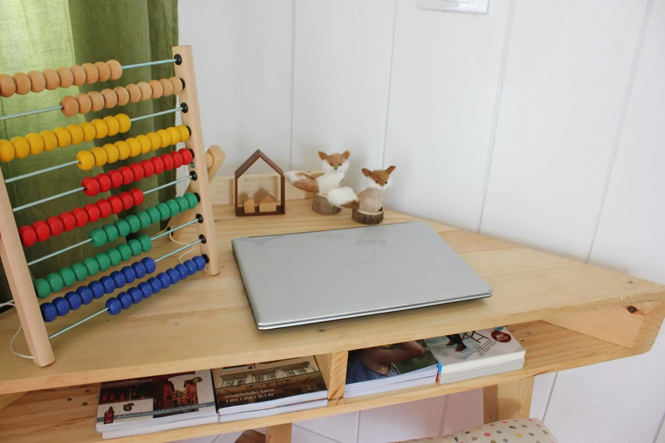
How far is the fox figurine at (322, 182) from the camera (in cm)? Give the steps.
Edge pixels: (294, 186), (349, 152)
True size ≈ 13.6 cm
Size in pixels = √((349 − 294)² + (186 − 152)²) = 65 px
Focal length ≈ 540 px
Distance = focal length × true size ÷ size in pixels = 540 × 13.6 ÷ 65 = 113.0 cm
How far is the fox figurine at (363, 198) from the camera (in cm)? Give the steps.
Edge pixels: (326, 198), (395, 167)
True size ≈ 15.0 cm
Size in pixels = √((395 − 326)² + (198 − 167)²) = 76 px
Distance = focal length × true size ÷ size in pixels = 540 × 15.0 ÷ 76 = 106.6 cm
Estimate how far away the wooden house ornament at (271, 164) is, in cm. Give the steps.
Edge pixels: (258, 149), (258, 215)
True size ≈ 13.5 cm
Size in pixels = 215 − 149 = 66 px
Distance = focal length × true size ÷ size in pixels = 540 × 13.5 ÷ 66 = 110.5 cm
